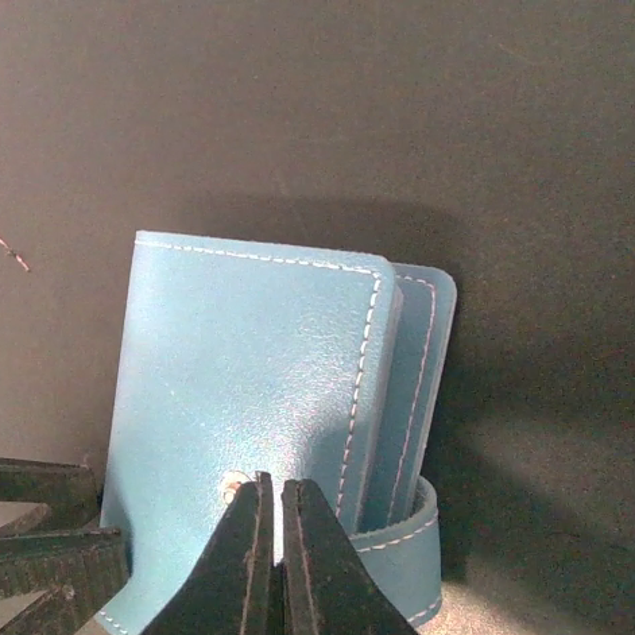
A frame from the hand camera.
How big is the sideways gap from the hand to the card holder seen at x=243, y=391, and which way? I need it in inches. Left: 0.3 inches.
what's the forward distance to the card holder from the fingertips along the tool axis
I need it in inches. About 0.9 inches.
